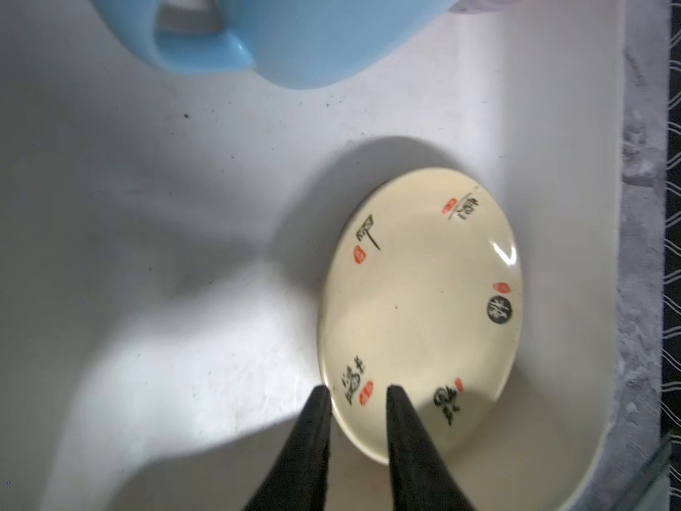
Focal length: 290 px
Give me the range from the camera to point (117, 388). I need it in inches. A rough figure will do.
5 in
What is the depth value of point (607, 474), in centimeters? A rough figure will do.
34 cm
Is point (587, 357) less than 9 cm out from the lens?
no
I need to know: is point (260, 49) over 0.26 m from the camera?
no
